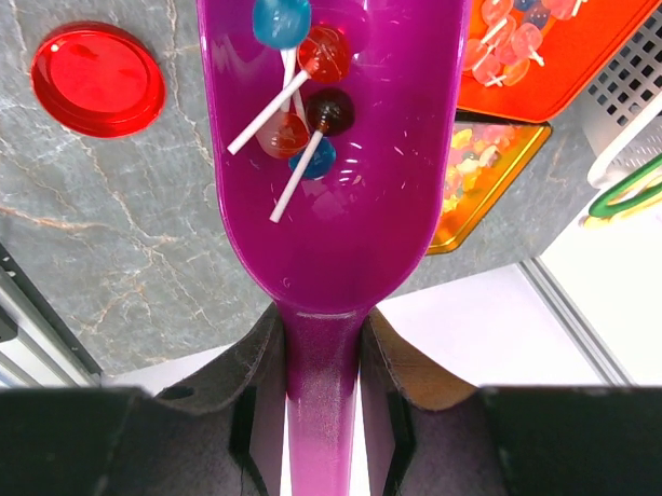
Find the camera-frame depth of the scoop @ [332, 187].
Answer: From the viewpoint of this photo, the scoop @ [332, 187] is 0.120 metres away.
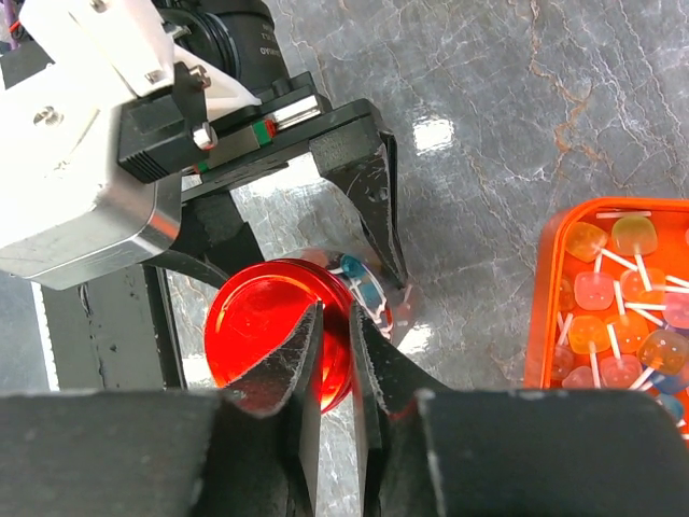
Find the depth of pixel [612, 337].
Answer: From the viewpoint of this photo, pixel [612, 337] is 0.234 metres away.
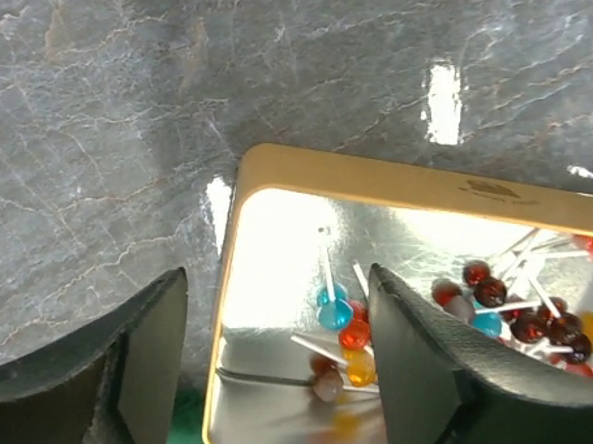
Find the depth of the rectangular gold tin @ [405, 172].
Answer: From the viewpoint of this photo, the rectangular gold tin @ [405, 172] is 0.198 metres away.
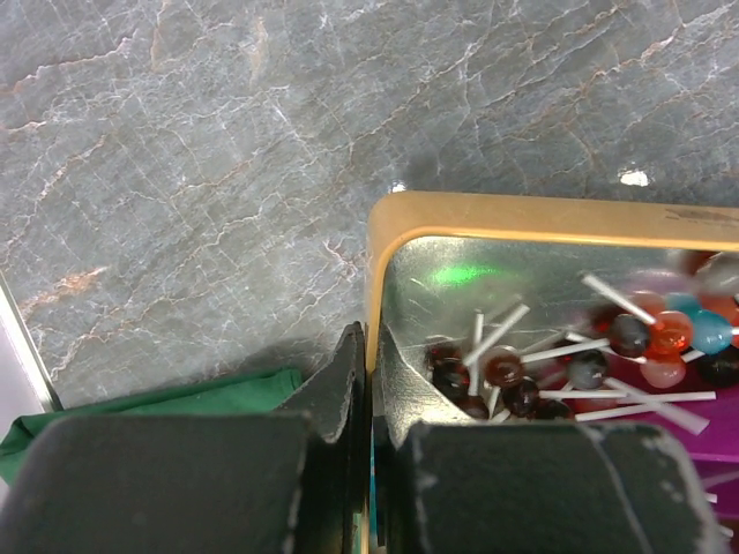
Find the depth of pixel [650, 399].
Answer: From the viewpoint of this photo, pixel [650, 399] is 0.184 metres away.
